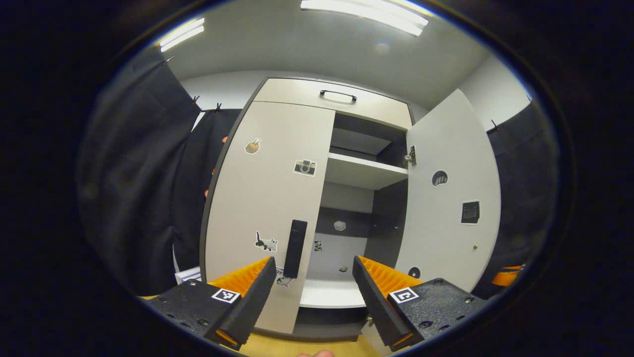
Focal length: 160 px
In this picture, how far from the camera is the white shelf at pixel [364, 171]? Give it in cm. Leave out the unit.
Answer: 43.2
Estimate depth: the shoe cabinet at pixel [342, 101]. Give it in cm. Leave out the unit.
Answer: 42.4
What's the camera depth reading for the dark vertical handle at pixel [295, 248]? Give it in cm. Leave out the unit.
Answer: 28.4
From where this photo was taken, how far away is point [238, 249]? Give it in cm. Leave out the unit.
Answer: 30.3
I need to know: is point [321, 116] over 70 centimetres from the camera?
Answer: No.
